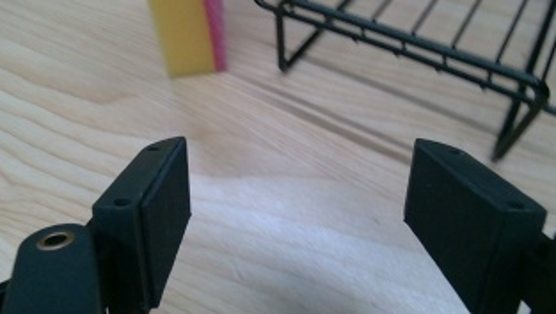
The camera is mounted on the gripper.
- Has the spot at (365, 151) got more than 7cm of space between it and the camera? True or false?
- true
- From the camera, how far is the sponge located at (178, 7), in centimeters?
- 16.8cm
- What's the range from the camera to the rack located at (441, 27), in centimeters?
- 22.3cm
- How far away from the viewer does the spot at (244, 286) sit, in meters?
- 0.138m
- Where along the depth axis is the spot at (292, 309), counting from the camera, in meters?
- 0.133m
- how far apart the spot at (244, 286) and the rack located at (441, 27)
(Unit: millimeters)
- 182mm
